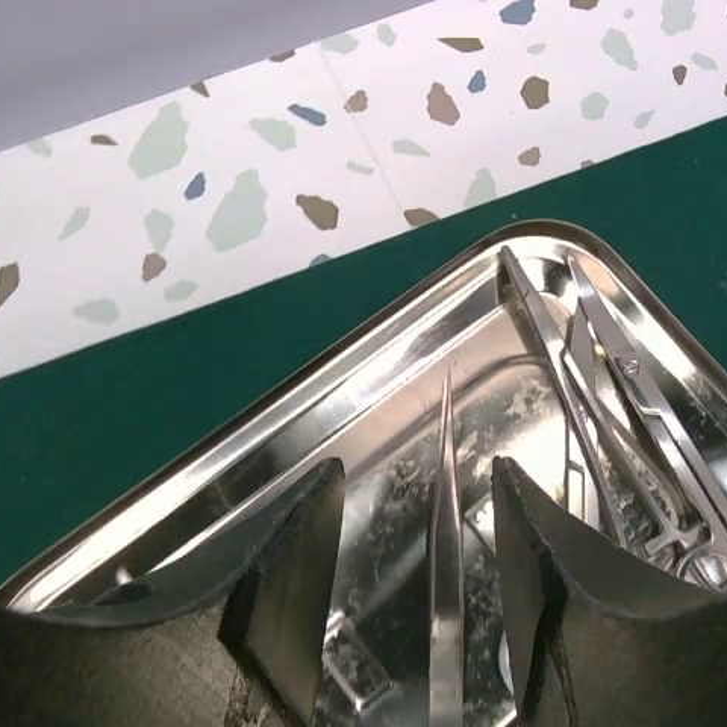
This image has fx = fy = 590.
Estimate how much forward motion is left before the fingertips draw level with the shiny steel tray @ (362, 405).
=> 0.045 m
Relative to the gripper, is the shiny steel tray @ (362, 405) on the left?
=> yes
